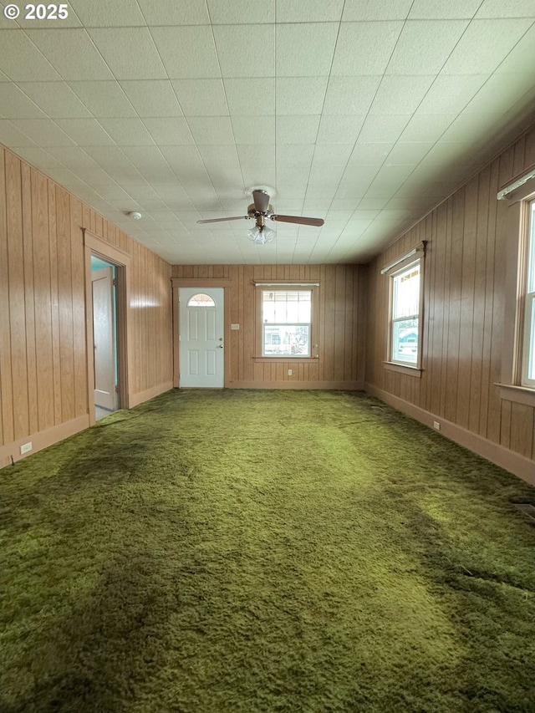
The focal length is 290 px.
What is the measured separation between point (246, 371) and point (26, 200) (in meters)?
4.29

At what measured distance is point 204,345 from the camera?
603 centimetres

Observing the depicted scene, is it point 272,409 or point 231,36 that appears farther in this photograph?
point 272,409

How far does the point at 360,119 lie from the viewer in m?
2.01

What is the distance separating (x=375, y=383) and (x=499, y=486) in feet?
11.0

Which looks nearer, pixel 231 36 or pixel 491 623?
pixel 491 623

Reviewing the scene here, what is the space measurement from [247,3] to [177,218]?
8.42 ft

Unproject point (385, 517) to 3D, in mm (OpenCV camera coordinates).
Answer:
(670, 914, 1645)

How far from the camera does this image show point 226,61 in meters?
1.60

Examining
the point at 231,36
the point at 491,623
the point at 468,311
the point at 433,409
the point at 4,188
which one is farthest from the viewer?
the point at 433,409

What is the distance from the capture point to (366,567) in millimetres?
1272

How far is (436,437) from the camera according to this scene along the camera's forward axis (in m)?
3.01

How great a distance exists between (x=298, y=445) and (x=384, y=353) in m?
2.90

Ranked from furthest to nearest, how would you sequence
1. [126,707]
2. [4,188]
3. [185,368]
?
1. [185,368]
2. [4,188]
3. [126,707]

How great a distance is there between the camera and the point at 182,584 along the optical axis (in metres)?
1.18

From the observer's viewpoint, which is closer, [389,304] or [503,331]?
[503,331]

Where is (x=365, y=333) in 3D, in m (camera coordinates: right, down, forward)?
(2.02, -0.48, 5.96)

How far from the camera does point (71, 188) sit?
296 cm

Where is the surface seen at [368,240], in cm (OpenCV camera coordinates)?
(156, -180, 450)

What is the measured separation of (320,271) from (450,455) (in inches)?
171

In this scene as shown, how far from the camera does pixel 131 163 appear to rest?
2.54m

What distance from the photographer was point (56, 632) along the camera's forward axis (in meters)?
0.98

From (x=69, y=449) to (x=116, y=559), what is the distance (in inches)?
70.4
